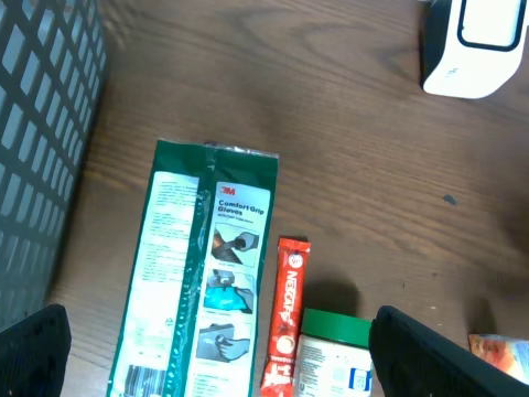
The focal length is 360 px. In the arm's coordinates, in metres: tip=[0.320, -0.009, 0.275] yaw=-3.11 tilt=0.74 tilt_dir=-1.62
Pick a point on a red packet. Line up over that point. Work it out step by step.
Red packet: pixel (294, 249)
Going straight down, the gripper lands at: (194, 308)
Offset right in the picture ≈ 0.106 m
Offset up in the picture ≈ 0.061 m
Picture right, in the arm's axes = (cos(yaw), sin(yaw)) = (cos(-3.11), sin(-3.11)) = (-1.000, -0.032)
Picture up, in the arm's axes = (-sin(yaw), cos(yaw)) = (0.032, -1.000)
Move = offset right × picture right + offset up × picture up = 0.106 × (-1.000, -0.032) + 0.061 × (0.032, -1.000) = (-0.104, -0.064) m
Target = tip + move = (0.320, -0.009) + (-0.104, -0.064) = (0.216, -0.073) m
Distance to move = √((-0.104)² + (-0.064)²) = 0.122 m
Lined up before the move (within 0.02 m)? 0.122 ≥ 0.02, so no
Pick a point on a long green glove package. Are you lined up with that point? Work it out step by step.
Long green glove package: pixel (186, 345)
Going straight down, the gripper lands at: (194, 308)
Offset right in the picture ≈ -0.006 m
Offset up in the picture ≈ -0.035 m
Picture right, in the arm's axes = (cos(yaw), sin(yaw)) = (cos(-3.11), sin(-3.11)) = (-1.000, -0.032)
Picture up, in the arm's axes = (-sin(yaw), cos(yaw)) = (0.032, -1.000)
Move = offset right × picture right + offset up × picture up = -0.006 × (-1.000, -0.032) + (-0.035) × (0.032, -1.000) = (0.005, 0.035) m
Target = tip + move = (0.320, -0.009) + (0.005, 0.035) = (0.325, 0.026) m
Distance to move = √(0.005² + 0.035²) = 0.035 m
Lined up (within 0.02 m)? 0.035 ≥ 0.02, so no
